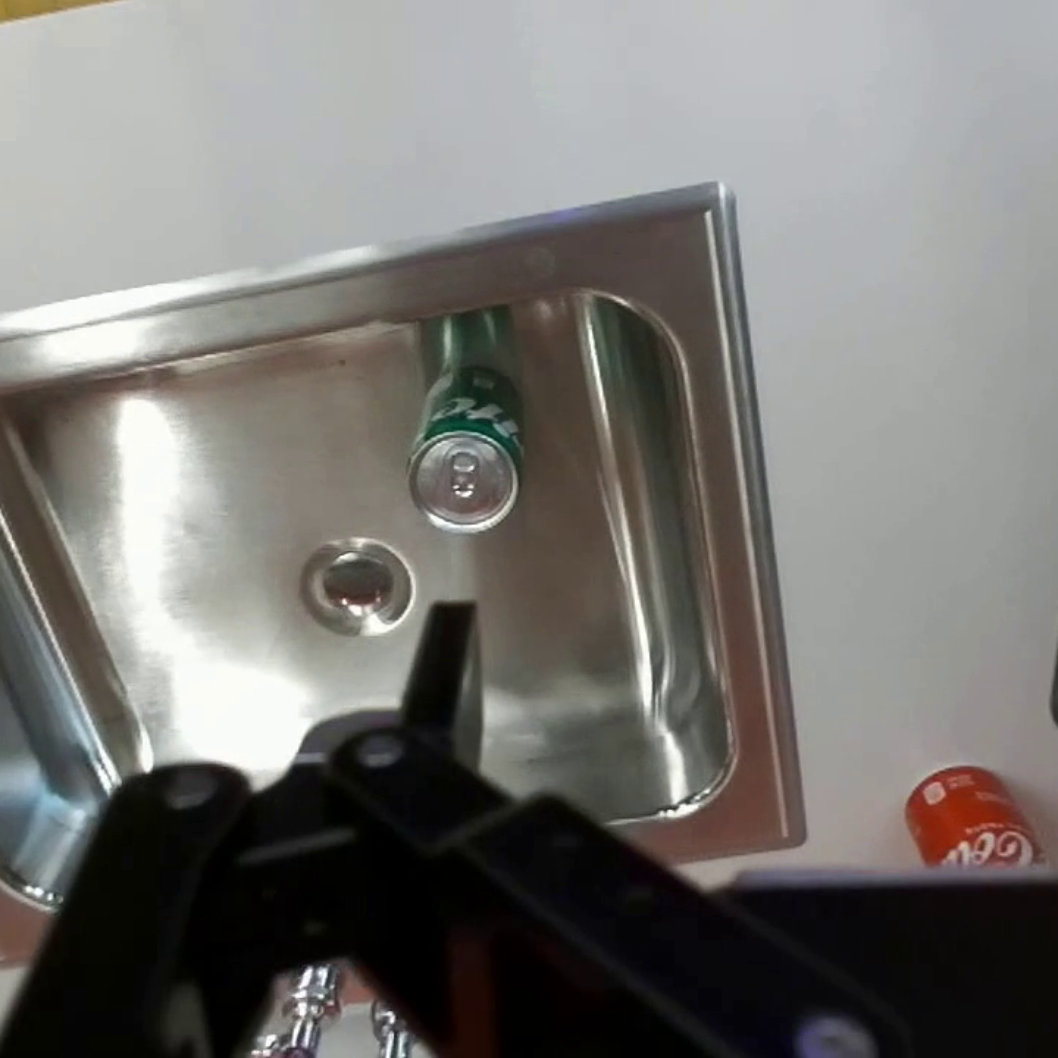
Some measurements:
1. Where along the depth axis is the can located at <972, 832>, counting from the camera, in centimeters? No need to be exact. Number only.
57
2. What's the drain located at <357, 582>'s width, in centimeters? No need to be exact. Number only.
7
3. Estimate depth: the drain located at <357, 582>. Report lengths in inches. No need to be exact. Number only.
25
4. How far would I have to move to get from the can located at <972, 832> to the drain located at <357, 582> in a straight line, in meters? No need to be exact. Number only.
0.37
